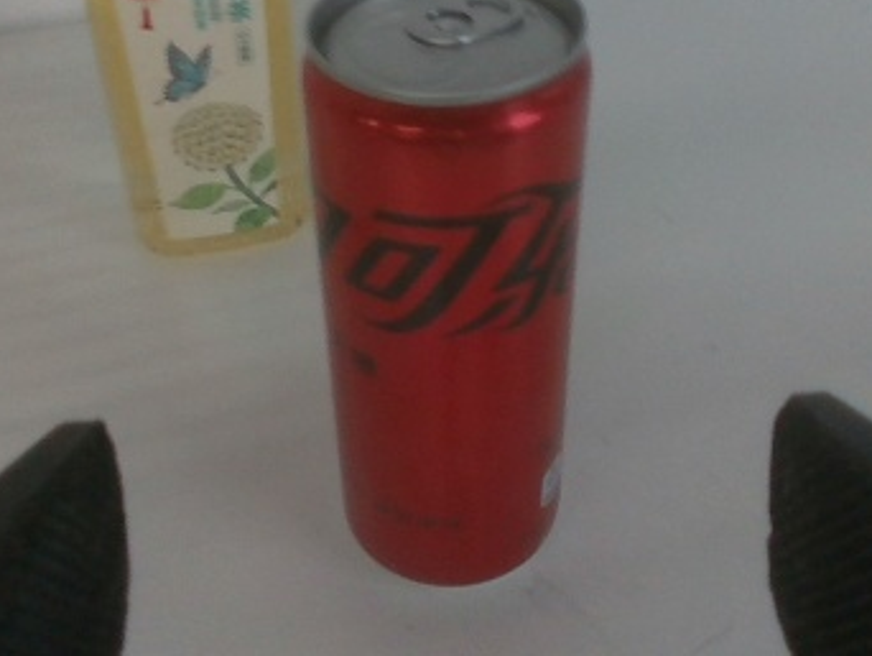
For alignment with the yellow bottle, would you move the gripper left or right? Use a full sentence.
Relative to my fingers, the yellow bottle is on my left.

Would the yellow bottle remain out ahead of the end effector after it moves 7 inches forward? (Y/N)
Y.

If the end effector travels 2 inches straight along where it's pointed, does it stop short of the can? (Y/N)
Y.

